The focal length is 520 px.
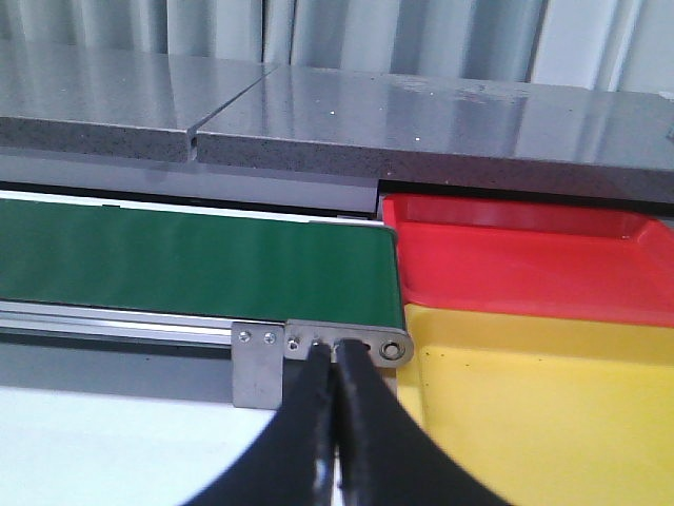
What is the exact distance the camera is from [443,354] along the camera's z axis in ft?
1.33

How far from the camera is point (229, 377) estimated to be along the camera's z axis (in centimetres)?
37.4

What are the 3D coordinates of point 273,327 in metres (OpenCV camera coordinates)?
(-0.037, 0.054, 0.321)

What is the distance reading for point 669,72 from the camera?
1.12 m

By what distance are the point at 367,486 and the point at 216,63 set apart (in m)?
1.13

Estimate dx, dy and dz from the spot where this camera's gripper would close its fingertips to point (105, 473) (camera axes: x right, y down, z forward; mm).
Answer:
(-133, 100, 181)

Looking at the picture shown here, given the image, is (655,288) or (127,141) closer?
(655,288)

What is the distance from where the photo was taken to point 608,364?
0.41 metres

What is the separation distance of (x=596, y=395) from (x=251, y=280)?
261mm

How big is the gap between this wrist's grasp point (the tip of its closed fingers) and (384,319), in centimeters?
21.8

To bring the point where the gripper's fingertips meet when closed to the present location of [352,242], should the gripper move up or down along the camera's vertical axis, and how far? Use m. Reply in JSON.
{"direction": "up", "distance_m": 0.030}

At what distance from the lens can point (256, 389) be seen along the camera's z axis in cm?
34.3

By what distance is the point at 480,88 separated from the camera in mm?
1036

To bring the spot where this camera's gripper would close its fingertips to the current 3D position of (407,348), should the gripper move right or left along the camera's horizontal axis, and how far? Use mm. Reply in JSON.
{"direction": "right", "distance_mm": 43}

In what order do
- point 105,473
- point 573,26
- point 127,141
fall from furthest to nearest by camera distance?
point 573,26, point 127,141, point 105,473

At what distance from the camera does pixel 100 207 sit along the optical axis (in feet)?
1.50

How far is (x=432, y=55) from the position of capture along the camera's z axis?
3.874ft

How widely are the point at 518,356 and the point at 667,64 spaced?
3.313ft

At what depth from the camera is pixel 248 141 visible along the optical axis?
60.3cm

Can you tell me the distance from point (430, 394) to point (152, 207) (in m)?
0.42

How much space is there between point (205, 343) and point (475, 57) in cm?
104.6

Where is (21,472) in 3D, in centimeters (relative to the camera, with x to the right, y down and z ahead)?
(-17.6, 13.1, 29.4)

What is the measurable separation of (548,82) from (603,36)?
13.4 centimetres

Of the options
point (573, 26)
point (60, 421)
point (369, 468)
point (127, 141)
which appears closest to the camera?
point (369, 468)

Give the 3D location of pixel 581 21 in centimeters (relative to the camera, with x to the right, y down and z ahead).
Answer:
(51.2, -45.2, 108.1)

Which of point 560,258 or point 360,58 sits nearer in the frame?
point 560,258

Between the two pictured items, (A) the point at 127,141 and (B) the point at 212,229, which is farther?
(A) the point at 127,141
